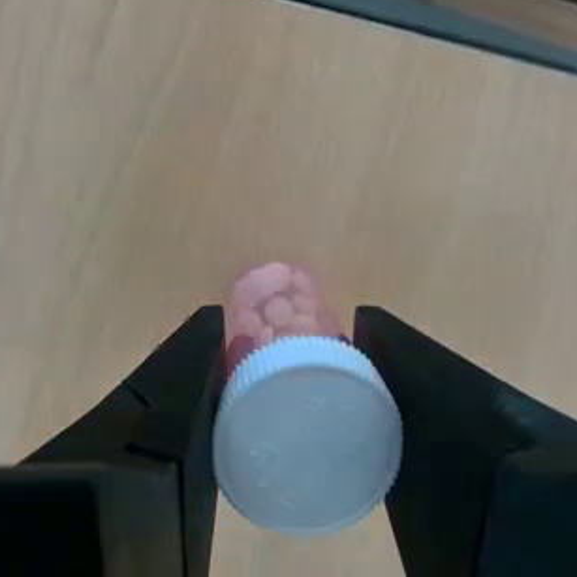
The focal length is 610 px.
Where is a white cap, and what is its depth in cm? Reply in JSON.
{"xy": [307, 438], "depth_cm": 8.1}
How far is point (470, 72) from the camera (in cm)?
13.4
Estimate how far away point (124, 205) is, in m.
0.14
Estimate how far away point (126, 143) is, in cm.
13.8
